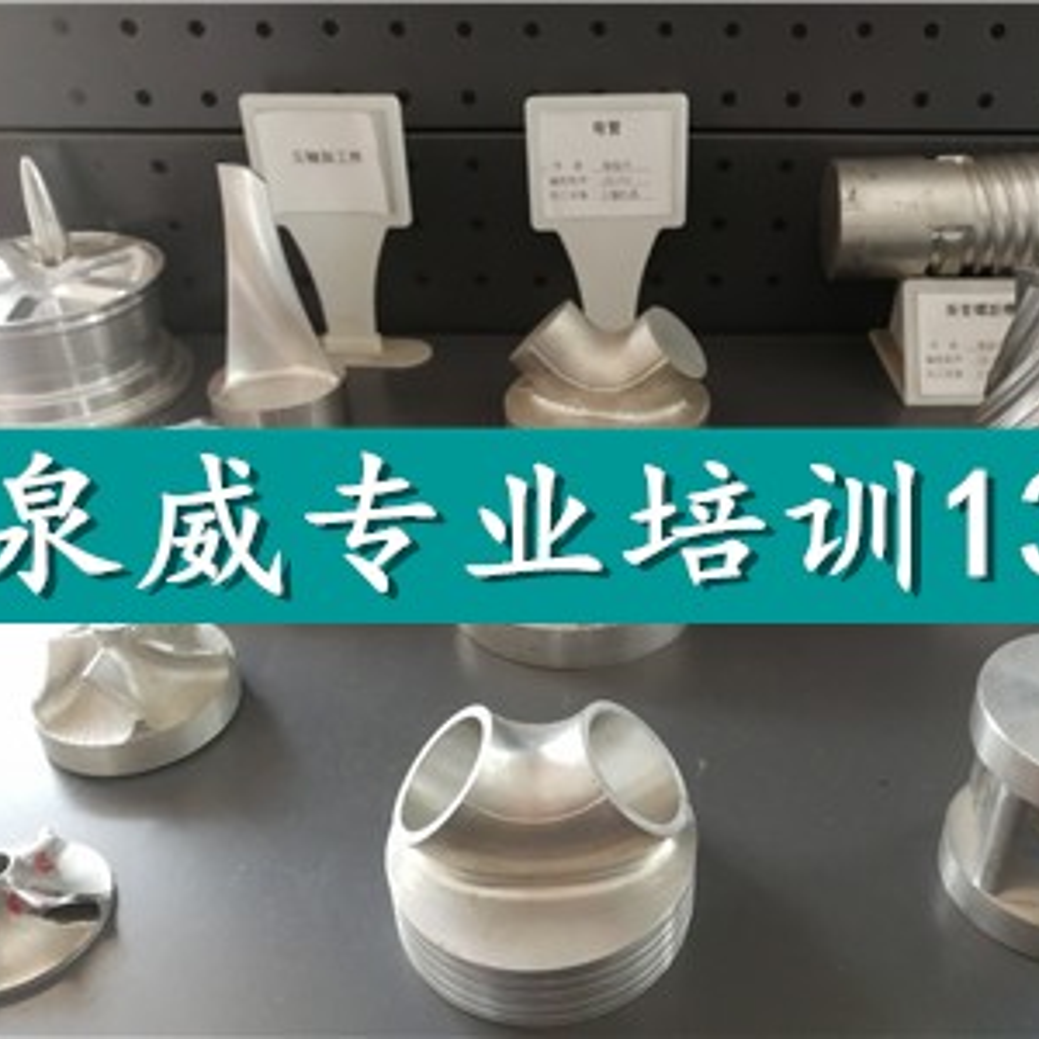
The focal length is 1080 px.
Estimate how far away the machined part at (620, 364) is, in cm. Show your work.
Endpoints: (509, 359), (706, 359)
Actual size ~ 7.0 cm
Size in pixels = 706 - 509 = 197 px
Depth = focal length * actual size / size in pixels = 1080 * 7.0 / 197 = 38.4 cm
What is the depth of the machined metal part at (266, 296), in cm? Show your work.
Endpoints: (245, 165), (235, 427)
Actual size ~ 9.6 cm
Size in pixels = sqrt((245 - 235)**2 + (427 - 165)**2) = 262 px
Depth = focal length * actual size / size in pixels = 1080 * 9.6 / 262 = 39.6 cm
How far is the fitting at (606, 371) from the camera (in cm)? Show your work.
Endpoints: (511, 363), (707, 363)
Actual size ~ 6.9 cm
Size in pixels = 707 - 511 = 196 px
Depth = focal length * actual size / size in pixels = 1080 * 6.9 / 196 = 38.0 cm
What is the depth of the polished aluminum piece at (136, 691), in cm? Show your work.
Endpoints: (32, 703), (240, 703)
Actual size ~ 5.4 cm
Size in pixels = 240 - 32 = 208 px
Depth = focal length * actual size / size in pixels = 1080 * 5.4 / 208 = 28.0 cm
